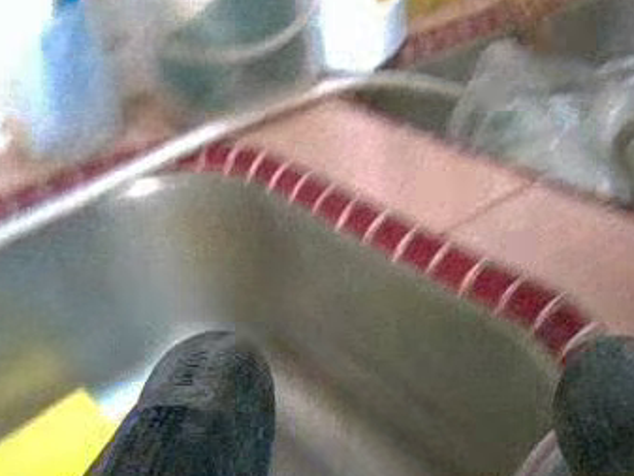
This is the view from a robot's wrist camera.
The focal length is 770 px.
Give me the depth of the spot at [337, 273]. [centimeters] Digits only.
37.5
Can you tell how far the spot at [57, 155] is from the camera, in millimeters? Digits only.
436
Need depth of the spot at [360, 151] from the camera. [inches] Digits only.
16.1
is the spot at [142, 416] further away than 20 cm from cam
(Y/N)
N
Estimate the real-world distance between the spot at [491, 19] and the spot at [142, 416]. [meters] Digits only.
0.569
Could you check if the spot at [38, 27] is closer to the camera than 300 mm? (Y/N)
N
